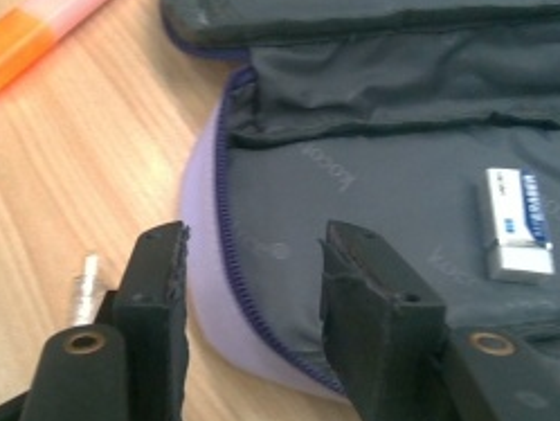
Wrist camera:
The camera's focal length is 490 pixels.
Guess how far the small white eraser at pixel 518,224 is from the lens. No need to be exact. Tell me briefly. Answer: About 19 cm.
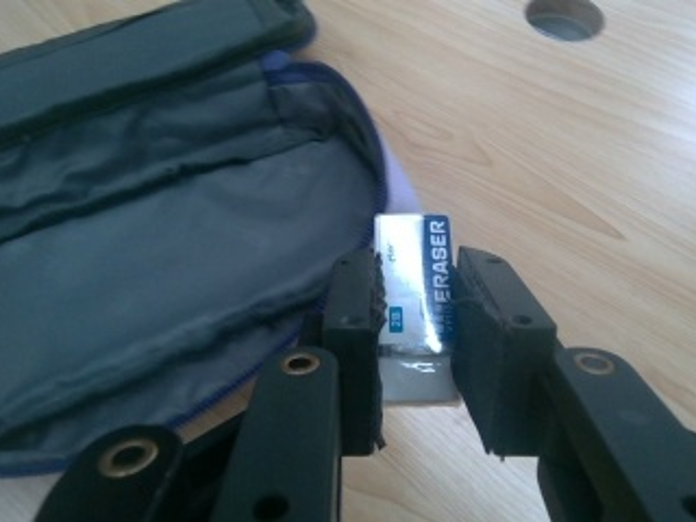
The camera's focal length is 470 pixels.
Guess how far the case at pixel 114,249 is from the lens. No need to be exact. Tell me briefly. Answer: About 22 cm.
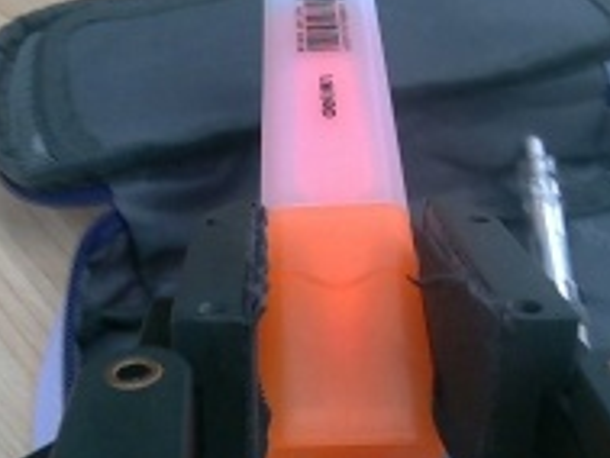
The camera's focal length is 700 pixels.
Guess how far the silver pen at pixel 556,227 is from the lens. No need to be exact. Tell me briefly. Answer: About 20 cm.
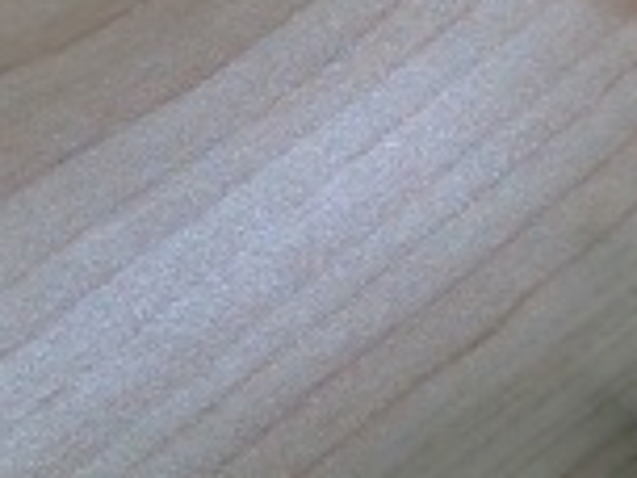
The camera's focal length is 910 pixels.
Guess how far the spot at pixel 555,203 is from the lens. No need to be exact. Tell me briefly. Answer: About 11 cm.
